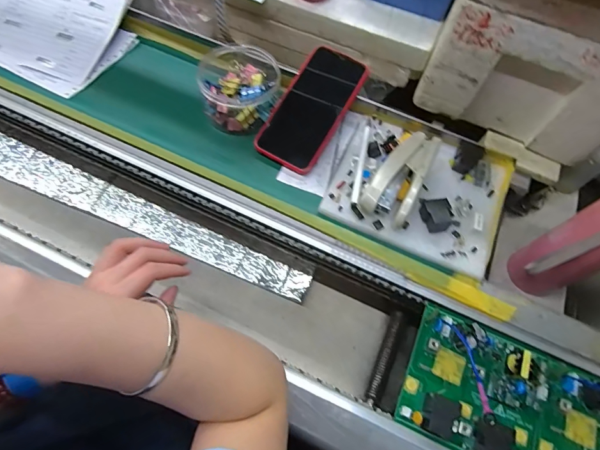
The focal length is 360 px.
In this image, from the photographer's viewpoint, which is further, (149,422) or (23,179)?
(23,179)

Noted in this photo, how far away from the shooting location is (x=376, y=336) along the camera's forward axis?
18.20 inches

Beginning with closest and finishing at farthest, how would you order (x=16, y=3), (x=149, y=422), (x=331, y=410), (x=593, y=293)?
1. (x=331, y=410)
2. (x=149, y=422)
3. (x=16, y=3)
4. (x=593, y=293)

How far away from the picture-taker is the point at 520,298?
0.38 meters

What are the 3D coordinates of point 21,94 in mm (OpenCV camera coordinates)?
(-349, -163, 452)

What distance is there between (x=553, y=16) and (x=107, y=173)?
60.3 cm

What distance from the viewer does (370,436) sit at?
320 millimetres

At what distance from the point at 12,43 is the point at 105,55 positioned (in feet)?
0.44

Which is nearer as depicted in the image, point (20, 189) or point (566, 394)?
point (566, 394)

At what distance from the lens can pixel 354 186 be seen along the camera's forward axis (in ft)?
1.35

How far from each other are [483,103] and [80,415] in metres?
0.64

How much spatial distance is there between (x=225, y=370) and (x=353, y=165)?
275 millimetres

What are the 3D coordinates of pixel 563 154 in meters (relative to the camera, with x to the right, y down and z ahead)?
(0.369, -0.099, 0.506)

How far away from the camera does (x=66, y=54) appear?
0.48 meters

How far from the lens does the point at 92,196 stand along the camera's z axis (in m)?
0.52

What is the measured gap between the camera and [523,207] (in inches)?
21.76

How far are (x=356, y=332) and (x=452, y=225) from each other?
177 mm

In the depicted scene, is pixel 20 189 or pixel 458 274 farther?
pixel 20 189

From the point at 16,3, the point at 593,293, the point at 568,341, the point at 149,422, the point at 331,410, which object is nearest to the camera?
the point at 331,410

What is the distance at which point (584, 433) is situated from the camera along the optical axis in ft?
1.12

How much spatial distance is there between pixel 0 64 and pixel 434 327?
24.89 inches

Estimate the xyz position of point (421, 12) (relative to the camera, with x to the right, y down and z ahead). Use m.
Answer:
(0.172, -0.301, 0.511)

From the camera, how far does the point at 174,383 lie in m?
0.23
